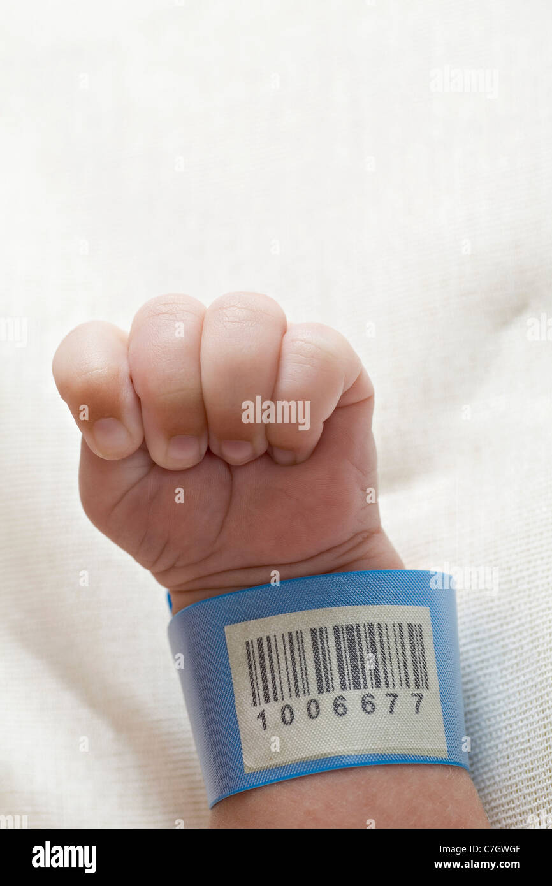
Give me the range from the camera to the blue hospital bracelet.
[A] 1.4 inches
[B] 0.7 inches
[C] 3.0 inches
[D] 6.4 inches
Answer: D
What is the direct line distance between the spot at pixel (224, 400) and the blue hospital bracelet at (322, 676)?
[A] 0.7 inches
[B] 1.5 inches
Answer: B
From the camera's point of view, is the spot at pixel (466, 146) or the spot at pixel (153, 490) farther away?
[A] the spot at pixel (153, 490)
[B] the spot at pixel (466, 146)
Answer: B
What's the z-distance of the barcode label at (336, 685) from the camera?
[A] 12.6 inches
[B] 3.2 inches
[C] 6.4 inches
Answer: C
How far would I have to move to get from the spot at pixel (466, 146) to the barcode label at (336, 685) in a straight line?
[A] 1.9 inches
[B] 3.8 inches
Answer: B
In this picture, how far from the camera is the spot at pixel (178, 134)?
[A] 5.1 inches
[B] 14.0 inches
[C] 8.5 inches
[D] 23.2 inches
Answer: C
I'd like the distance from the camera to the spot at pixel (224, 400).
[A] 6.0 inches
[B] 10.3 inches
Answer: A
